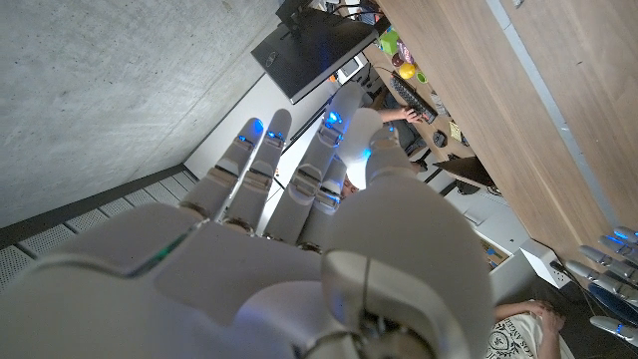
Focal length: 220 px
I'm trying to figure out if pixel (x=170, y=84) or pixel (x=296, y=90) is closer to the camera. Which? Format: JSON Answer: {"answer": "pixel (x=296, y=90)"}
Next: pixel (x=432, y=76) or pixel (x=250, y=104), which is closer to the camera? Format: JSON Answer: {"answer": "pixel (x=432, y=76)"}
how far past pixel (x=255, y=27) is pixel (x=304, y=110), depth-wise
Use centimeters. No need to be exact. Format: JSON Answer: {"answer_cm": 101}
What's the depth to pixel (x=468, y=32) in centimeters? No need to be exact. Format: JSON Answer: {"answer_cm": 40}
